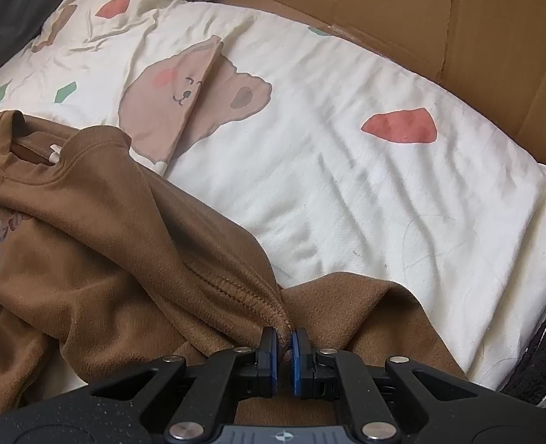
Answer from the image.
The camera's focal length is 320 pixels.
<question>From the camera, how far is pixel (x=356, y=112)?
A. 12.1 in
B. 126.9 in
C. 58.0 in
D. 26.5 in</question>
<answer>A</answer>
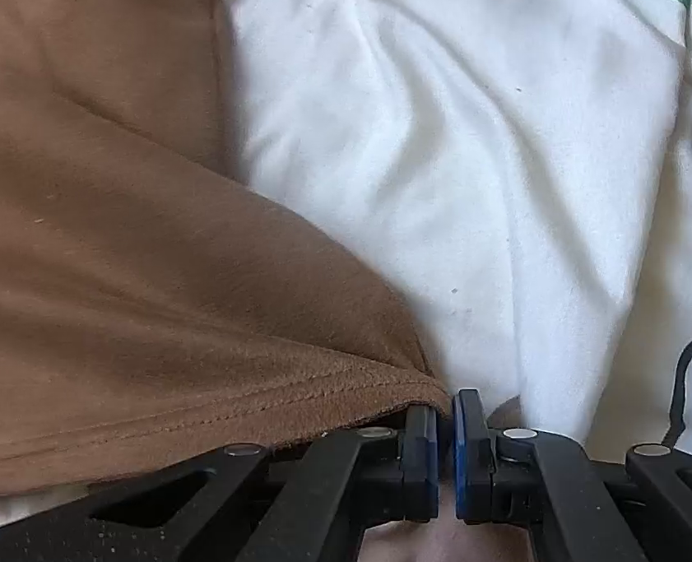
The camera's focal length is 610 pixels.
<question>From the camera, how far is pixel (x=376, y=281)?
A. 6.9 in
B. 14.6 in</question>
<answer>A</answer>
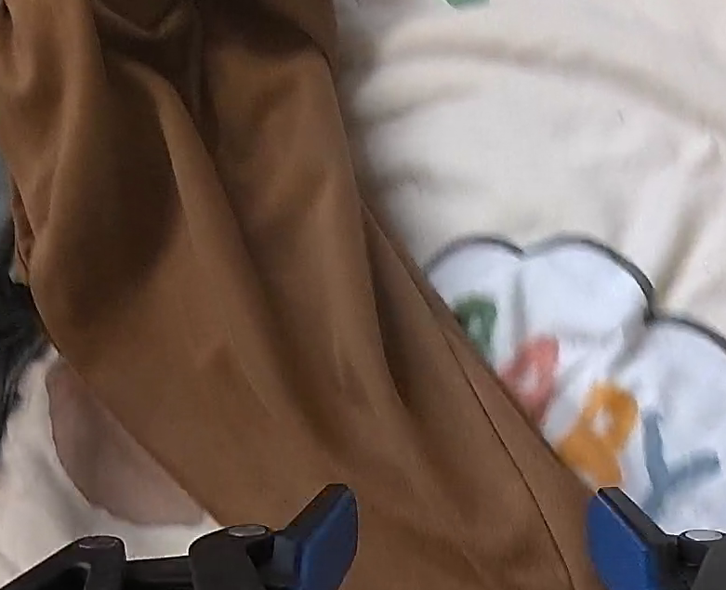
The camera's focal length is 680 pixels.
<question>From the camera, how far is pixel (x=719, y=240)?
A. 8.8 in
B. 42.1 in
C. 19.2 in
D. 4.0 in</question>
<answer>A</answer>
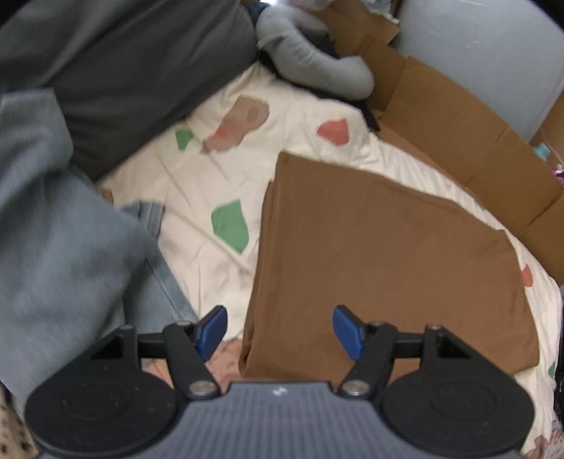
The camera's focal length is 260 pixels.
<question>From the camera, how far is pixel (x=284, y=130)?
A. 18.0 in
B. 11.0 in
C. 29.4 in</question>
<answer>A</answer>
